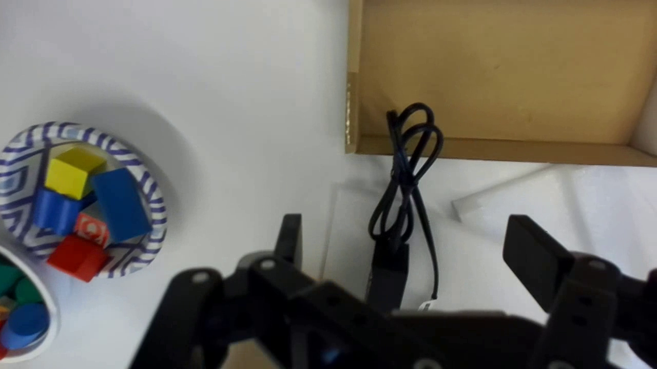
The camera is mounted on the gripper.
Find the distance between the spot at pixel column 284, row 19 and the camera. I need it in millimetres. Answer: The photo places the spot at pixel column 284, row 19 at a depth of 287 millimetres.
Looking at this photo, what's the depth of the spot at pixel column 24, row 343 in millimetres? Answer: Measured from the camera, the spot at pixel column 24, row 343 is 355 millimetres away.
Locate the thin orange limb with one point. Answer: I can't see the thin orange limb here.
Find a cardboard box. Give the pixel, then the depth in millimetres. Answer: column 502, row 77, 284 millimetres
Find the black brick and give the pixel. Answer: column 388, row 272
